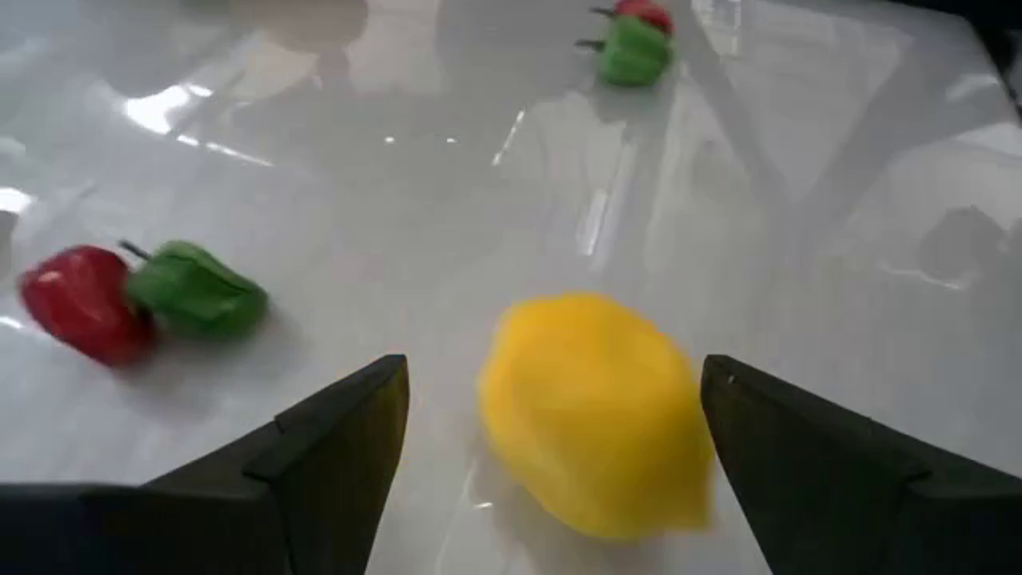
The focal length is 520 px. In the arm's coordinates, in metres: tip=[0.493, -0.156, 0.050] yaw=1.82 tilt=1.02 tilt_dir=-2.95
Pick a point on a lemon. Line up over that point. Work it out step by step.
Lemon: at (594, 411)
Going straight down, the gripper lands at: (554, 405)
Error right in the picture ≈ 0.008 m
Error up in the picture ≈ -0.003 m
Picture right, in the arm's axes = (cos(yaw), sin(yaw)) = (cos(1.82), sin(1.82)) = (-0.247, 0.969)
Picture up, in the arm's axes = (-sin(yaw), cos(yaw)) = (-0.969, -0.247)
Move = error right * picture right + error up * picture up = 0.008 * (-0.247, 0.969) + (-0.003) * (-0.969, -0.247) = (0.001, 0.008) m
New position = tip + move = (0.493, -0.156) + (0.001, 0.008) = (0.494, -0.148) m
Distance to move = sqrt(0.001^2 + 0.008^2) = 0.008 m
Lined up before moving (within 0.02 m)? 0.008 < 0.02, so yes
